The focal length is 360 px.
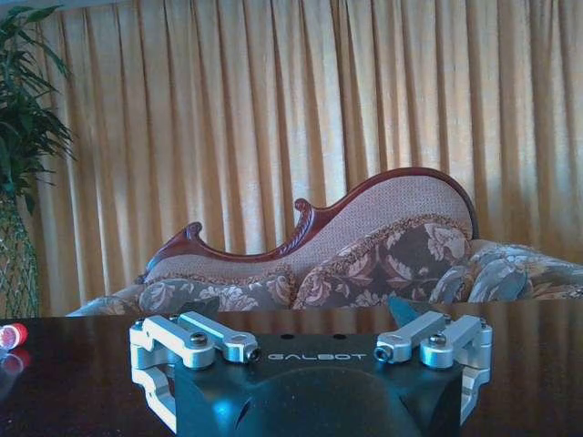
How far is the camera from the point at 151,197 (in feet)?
7.84

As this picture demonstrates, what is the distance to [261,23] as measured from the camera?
2227 millimetres

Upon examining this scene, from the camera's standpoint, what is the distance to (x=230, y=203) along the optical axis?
232.8cm

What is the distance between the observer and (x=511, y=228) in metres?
2.15

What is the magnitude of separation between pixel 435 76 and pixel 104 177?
2.24m

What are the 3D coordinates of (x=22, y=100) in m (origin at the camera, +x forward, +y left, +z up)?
(1.834, 1.378, 0.626)

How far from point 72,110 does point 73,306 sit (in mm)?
1354

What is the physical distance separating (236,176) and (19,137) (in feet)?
3.80

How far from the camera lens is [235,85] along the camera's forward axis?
2271mm

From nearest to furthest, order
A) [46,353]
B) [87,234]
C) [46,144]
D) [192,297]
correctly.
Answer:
[46,353]
[192,297]
[46,144]
[87,234]

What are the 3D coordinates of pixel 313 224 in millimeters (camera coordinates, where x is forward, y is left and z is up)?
(1768, -131, -18)

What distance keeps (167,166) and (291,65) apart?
1.04m

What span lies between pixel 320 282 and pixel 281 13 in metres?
1.73

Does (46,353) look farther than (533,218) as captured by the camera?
No

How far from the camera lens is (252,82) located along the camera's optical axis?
7.405 ft

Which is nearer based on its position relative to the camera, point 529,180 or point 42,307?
point 529,180

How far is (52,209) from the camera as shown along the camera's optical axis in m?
2.46

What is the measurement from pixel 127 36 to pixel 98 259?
1.51 metres

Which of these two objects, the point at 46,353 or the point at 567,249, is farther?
the point at 567,249

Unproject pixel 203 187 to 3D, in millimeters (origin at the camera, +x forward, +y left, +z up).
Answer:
(2331, 548, 221)

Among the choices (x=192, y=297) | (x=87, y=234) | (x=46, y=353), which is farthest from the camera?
(x=87, y=234)

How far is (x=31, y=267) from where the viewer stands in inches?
75.32

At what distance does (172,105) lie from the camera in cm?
233.0
